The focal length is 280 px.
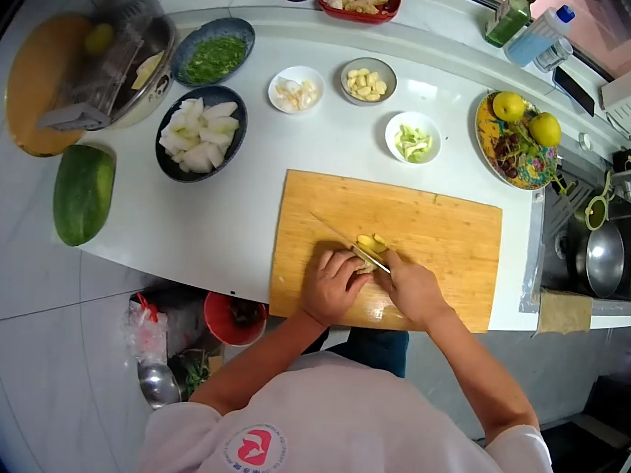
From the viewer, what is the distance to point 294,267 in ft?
1.688

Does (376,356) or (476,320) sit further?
(376,356)

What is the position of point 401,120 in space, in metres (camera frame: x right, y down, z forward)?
(0.170, -0.240, 0.528)

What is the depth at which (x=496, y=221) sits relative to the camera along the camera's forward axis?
50.6 cm

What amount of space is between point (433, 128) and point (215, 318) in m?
1.164

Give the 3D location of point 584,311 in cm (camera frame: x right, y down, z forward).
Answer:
(75.4, 22.6, 51.1)

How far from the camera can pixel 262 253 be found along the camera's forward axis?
1.749 ft

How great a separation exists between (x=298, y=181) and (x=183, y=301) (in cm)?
85.5

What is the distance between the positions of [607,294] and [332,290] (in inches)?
40.24

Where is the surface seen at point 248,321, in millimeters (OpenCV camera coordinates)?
(-357, 430, 1393)

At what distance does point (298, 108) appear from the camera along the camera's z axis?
53.9cm

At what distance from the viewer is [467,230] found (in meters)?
0.507

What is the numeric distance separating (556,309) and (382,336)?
498 mm

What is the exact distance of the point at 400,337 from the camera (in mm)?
762

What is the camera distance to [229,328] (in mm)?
1325

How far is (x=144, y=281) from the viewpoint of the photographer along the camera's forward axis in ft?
3.528

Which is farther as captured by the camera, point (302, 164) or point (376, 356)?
point (376, 356)

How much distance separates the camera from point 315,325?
45.9 cm

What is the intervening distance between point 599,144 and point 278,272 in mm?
1013

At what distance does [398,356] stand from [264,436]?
1.859 ft
